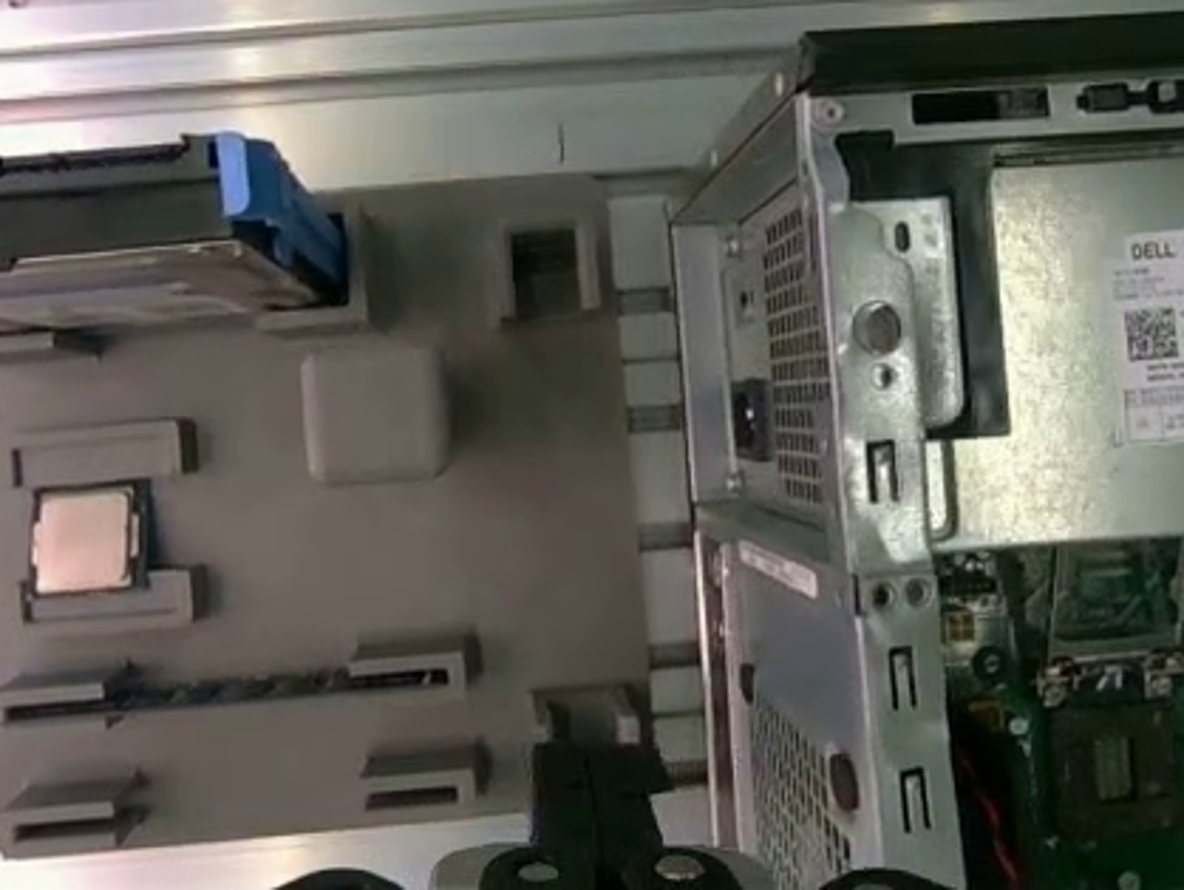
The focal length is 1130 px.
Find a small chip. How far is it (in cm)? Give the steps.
Location: (86, 531)
Edge pixels: (32, 541), (137, 541)
Apparent span = 137 - 32 = 105 px
True span ≈ 3.4 cm
Distance from the camera = focal length * true span / apparent span = 1130 * 3.4 / 105 = 36.6 cm
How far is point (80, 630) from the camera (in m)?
0.35
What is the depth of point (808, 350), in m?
0.27
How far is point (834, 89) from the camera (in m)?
0.21
